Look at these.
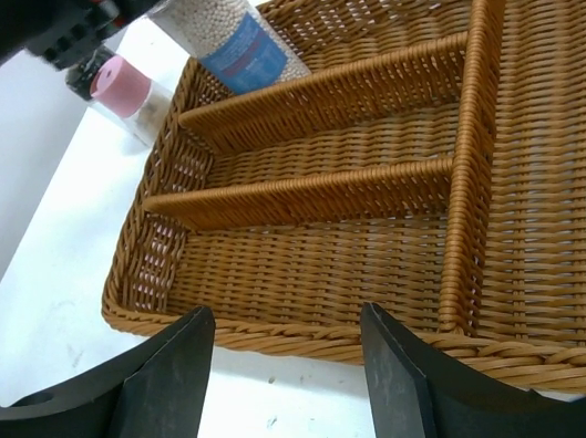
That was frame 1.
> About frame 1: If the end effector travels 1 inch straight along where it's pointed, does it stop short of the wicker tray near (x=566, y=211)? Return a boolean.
True
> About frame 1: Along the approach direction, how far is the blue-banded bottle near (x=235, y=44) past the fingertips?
9.4 inches.
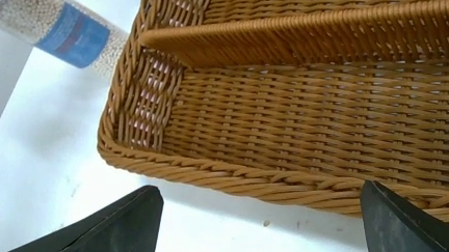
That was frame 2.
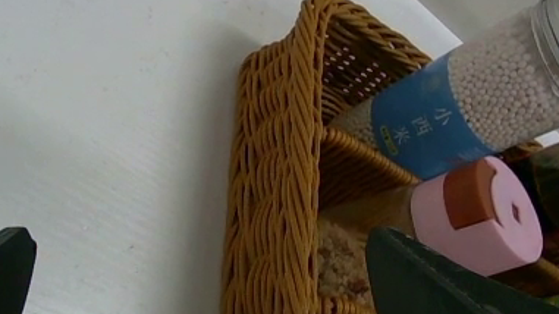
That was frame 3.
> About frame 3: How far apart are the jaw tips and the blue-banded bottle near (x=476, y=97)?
7.4 inches, roughly.
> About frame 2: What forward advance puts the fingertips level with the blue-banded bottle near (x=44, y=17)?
9.4 inches forward.
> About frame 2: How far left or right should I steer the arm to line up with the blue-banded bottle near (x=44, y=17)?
7.9 inches left to line up with the blue-banded bottle near (x=44, y=17).
